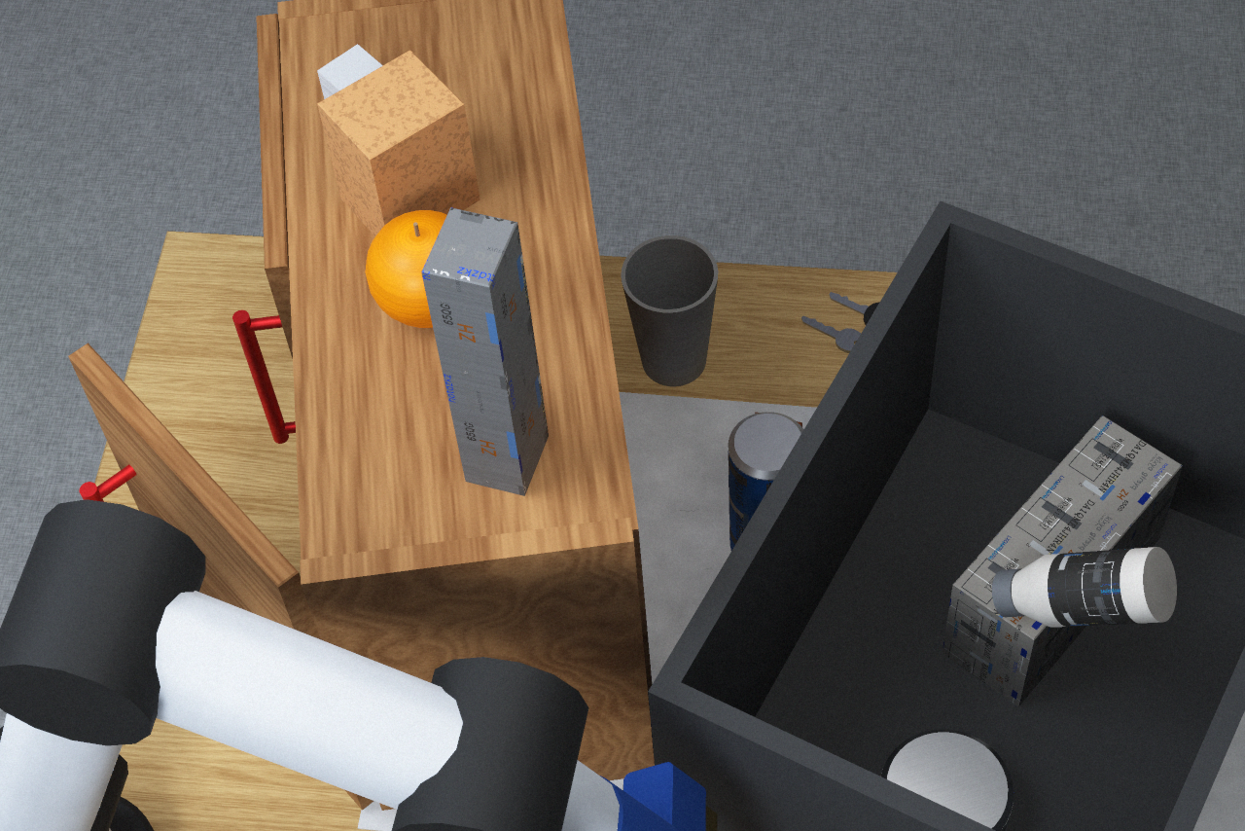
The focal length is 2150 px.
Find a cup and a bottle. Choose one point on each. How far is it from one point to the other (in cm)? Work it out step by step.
Cup: pixel (671, 286), depth ≈ 158.2 cm
Bottle: pixel (1090, 588), depth ≈ 129.9 cm
Gap across the image ≈ 31.8 cm
Depth gap = 158.2 - 129.9 = 28.3 cm
Total distance = sqrt(gap across the image^2 + depth gap^2) = sqrt(31.8^2 + 28.3^2) = 42.6 cm
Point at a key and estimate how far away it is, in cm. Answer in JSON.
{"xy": [840, 337], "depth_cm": 161.5}
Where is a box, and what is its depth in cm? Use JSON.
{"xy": [1059, 518], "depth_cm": 140.6}
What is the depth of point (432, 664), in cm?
126.2
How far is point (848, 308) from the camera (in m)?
1.633
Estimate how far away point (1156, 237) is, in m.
2.476
